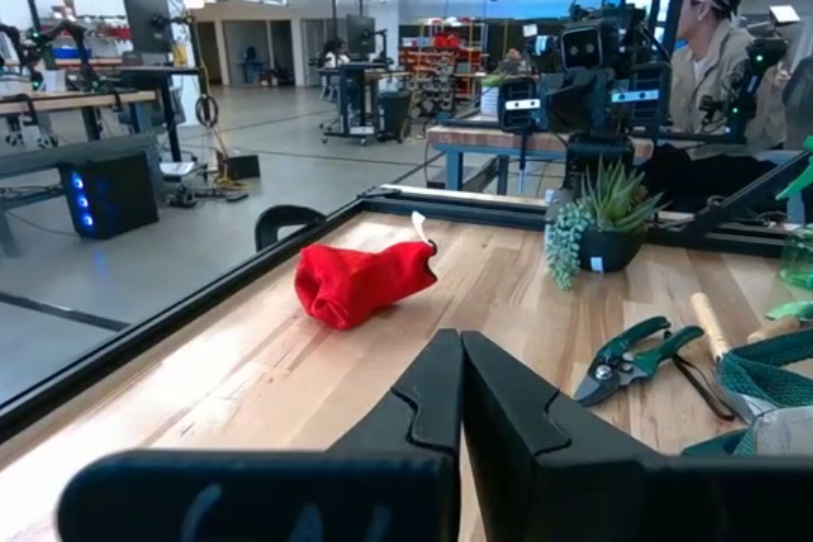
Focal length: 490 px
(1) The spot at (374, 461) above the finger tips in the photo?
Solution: No.
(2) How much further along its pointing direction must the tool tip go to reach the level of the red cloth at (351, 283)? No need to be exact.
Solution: 35 centimetres.
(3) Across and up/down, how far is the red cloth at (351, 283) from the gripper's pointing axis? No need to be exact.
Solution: 8 centimetres to the left, then 12 centimetres down.
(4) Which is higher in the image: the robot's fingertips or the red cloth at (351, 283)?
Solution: The red cloth at (351, 283).
